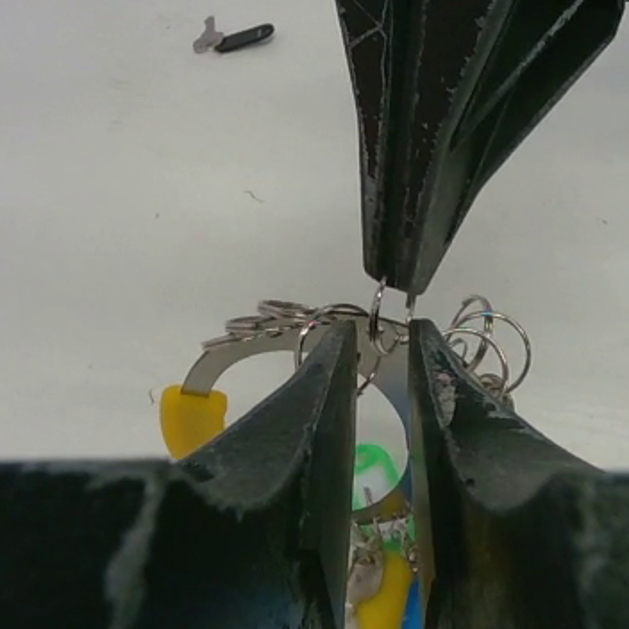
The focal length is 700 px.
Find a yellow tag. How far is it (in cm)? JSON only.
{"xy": [377, 615], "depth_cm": 24.7}
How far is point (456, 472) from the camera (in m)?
0.072
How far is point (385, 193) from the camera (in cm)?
13.8
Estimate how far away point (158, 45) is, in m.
0.546
